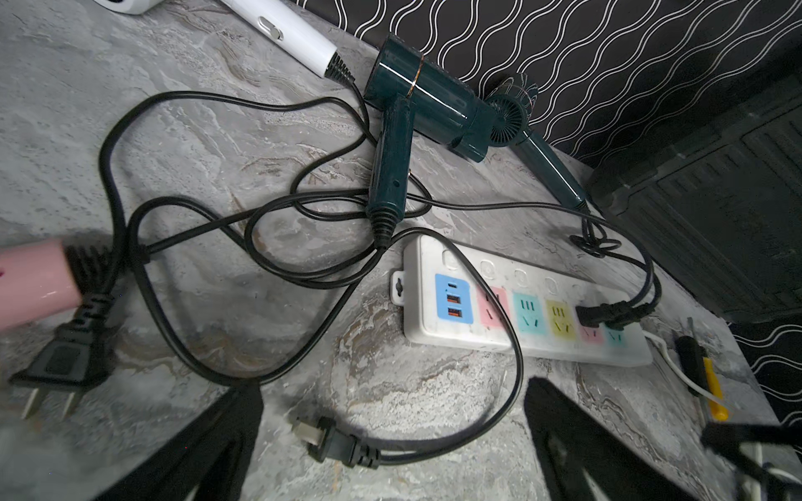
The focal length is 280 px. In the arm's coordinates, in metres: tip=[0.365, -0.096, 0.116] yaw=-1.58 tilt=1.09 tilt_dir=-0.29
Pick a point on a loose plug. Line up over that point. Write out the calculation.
Loose plug: at (331, 443)
Where the gripper would land: (316, 406)
Gap right in the image ≈ 0.004 m
Gap up in the image ≈ -0.017 m
Image right, in the arm's axes = (cos(yaw), sin(yaw)) = (cos(-1.58), sin(-1.58)) = (-0.009, -1.000)
Image up, in the arm's axes = (-sin(yaw), cos(yaw)) = (1.000, -0.009)
Move = gap right × image right + gap up × image up = 0.004 × (-0.009, -1.000) + (-0.017) × (1.000, -0.009) = (-0.017, -0.004) m
Goal = tip + move = (0.365, -0.096) + (-0.017, -0.004) = (0.348, -0.100) m
Distance to move = √((-0.017)² + (-0.004)²) = 0.017 m
Lined up already (within 0.02 m)? 0.017 < 0.02, so yes
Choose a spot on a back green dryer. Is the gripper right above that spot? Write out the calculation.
Back green dryer: at (548, 167)
Where the gripper would land: (316, 406)
Gap right in the image ≈ 0.278 m
Gap up in the image ≈ 0.277 m
Image right, in the arm's axes = (cos(yaw), sin(yaw)) = (cos(-1.58), sin(-1.58)) = (-0.009, -1.000)
Image up, in the arm's axes = (-sin(yaw), cos(yaw)) = (1.000, -0.009)
Move = gap right × image right + gap up × image up = 0.278 × (-0.009, -1.000) + 0.277 × (1.000, -0.009) = (0.274, -0.280) m
Goal = tip + move = (0.365, -0.096) + (0.274, -0.280) = (0.639, -0.376) m
Distance to move = √(0.274² + (-0.280)²) = 0.392 m
Lined up (within 0.02 m)? 0.392 ≥ 0.02, so no
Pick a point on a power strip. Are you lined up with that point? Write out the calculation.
Power strip: at (521, 303)
Where the gripper would land: (316, 406)
Gap right in the image ≈ 0.166 m
Gap up in the image ≈ 0.078 m
Image right, in the arm's axes = (cos(yaw), sin(yaw)) = (cos(-1.58), sin(-1.58)) = (-0.009, -1.000)
Image up, in the arm's axes = (-sin(yaw), cos(yaw)) = (1.000, -0.009)
Move = gap right × image right + gap up × image up = 0.166 × (-0.009, -1.000) + 0.078 × (1.000, -0.009) = (0.077, -0.167) m
Goal = tip + move = (0.365, -0.096) + (0.077, -0.167) = (0.442, -0.263) m
Distance to move = √(0.077² + (-0.167)²) = 0.184 m
Lined up (within 0.02 m)? 0.184 ≥ 0.02, so no
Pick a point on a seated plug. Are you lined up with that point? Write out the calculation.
Seated plug: at (602, 314)
Where the gripper would land: (316, 406)
Gap right in the image ≈ 0.262 m
Gap up in the image ≈ 0.076 m
Image right, in the arm's axes = (cos(yaw), sin(yaw)) = (cos(-1.58), sin(-1.58)) = (-0.009, -1.000)
Image up, in the arm's axes = (-sin(yaw), cos(yaw)) = (1.000, -0.009)
Move = gap right × image right + gap up × image up = 0.262 × (-0.009, -1.000) + 0.076 × (1.000, -0.009) = (0.074, -0.263) m
Goal = tip + move = (0.365, -0.096) + (0.074, -0.263) = (0.439, -0.359) m
Distance to move = √(0.074² + (-0.263)²) = 0.273 m
Lined up (within 0.02 m)? 0.273 ≥ 0.02, so no
